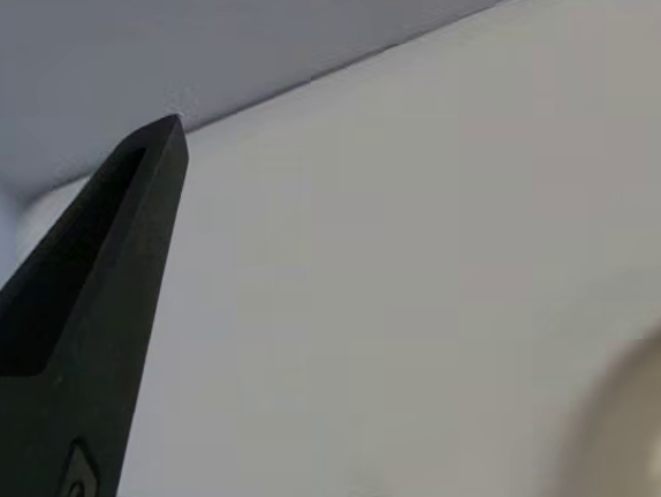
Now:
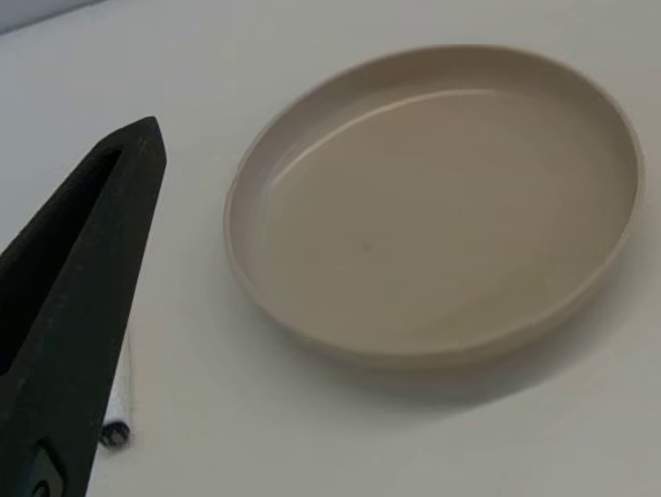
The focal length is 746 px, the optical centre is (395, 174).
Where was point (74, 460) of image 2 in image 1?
on the gripper
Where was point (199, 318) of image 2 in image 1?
out of view
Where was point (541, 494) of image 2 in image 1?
out of view
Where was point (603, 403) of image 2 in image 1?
out of view
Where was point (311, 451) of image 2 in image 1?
out of view
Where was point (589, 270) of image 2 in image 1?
out of view
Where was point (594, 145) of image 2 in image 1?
out of view
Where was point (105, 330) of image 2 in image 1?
on the gripper
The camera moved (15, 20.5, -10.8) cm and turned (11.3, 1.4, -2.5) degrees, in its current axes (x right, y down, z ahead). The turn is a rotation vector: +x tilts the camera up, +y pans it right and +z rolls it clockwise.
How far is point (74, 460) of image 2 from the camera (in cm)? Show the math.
Same point in image 1: it moves with the camera, so can't triangulate
Depth by eye ≈ 8.1 cm
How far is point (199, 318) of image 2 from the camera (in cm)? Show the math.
Same point in image 1: out of view, so can't triangulate
Depth by eye ≈ 37.8 cm
